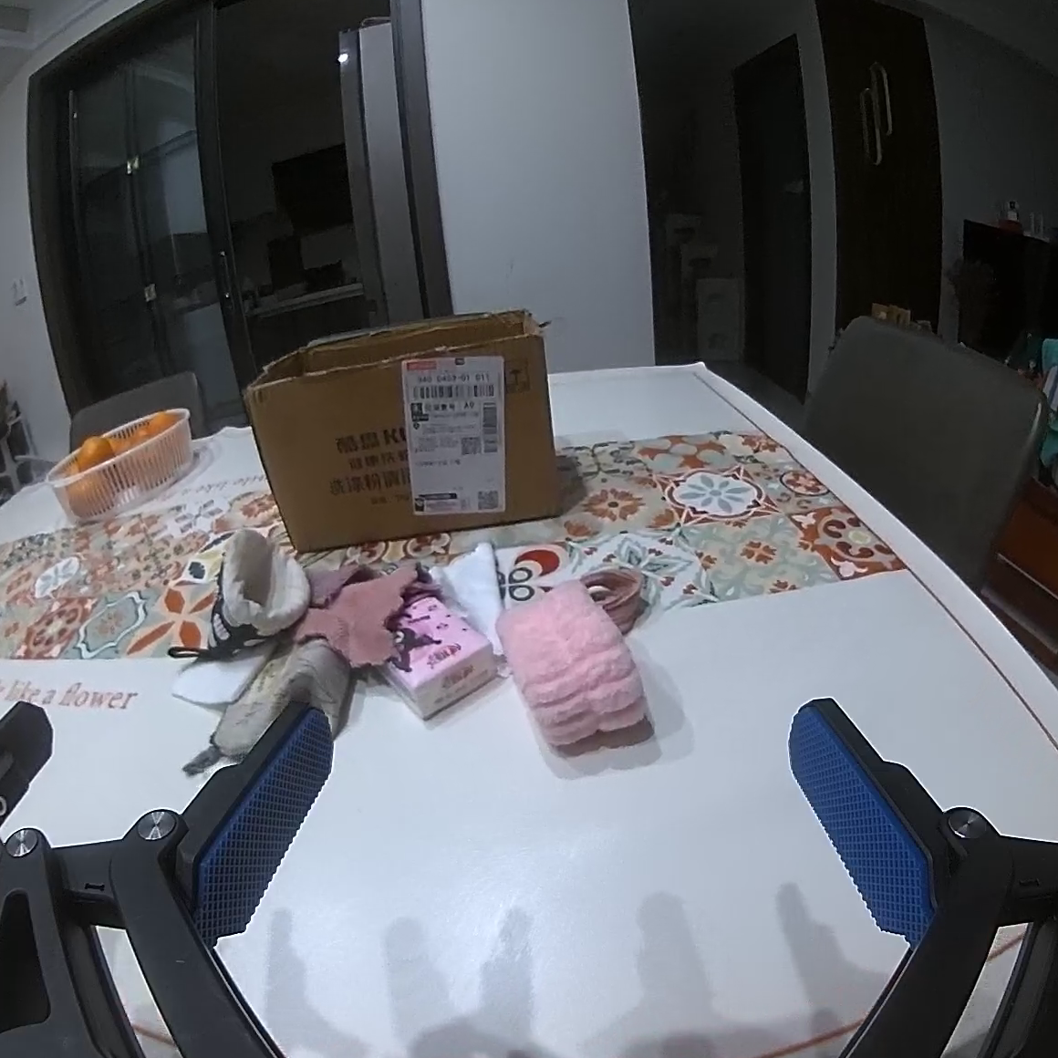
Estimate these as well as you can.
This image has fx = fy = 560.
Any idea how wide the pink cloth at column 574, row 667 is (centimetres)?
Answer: ~5.1 centimetres
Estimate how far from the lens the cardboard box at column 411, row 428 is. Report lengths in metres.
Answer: ~0.399 metres
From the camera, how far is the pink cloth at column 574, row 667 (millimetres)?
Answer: ~244 millimetres
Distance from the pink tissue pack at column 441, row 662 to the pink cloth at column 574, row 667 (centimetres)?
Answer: ~7.9 centimetres
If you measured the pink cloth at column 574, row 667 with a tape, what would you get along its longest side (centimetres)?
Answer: ~7.2 centimetres
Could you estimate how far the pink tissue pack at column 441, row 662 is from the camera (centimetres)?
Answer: ~28.4 centimetres
